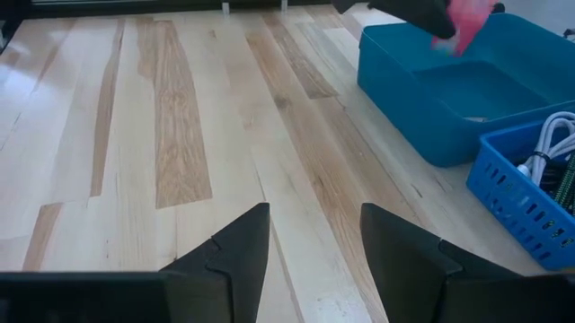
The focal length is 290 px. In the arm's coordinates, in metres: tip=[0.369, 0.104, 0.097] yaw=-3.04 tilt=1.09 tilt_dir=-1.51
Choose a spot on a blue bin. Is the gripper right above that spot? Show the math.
Blue bin: pixel (535, 220)
Where the gripper would land: (291, 306)
Gap right in the picture ≈ 0.180 m
Gap up in the picture ≈ 0.054 m
Picture right, in the arm's axes = (cos(yaw), sin(yaw)) = (cos(-3.04), sin(-3.04)) = (-0.995, -0.101)
Picture up, in the arm's axes = (-sin(yaw), cos(yaw)) = (0.101, -0.995)
Move = gap right · picture right + gap up · picture up = 0.180 · (-0.995, -0.101) + 0.054 · (0.101, -0.995) = (-0.174, -0.072) m
Goal = tip + move = (0.369, 0.104) + (-0.174, -0.072) = (0.195, 0.032) m
Length of the move = √((-0.174)² + (-0.072)²) = 0.188 m
Lined up (within 0.02 m)? 0.188 ≥ 0.02, so no
